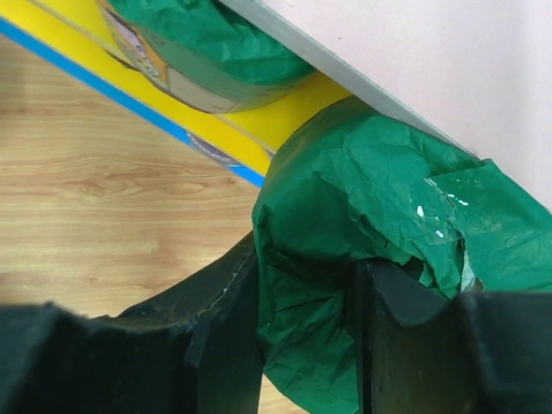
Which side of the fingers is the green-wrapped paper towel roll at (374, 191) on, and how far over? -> Right: 1.8 centimeters
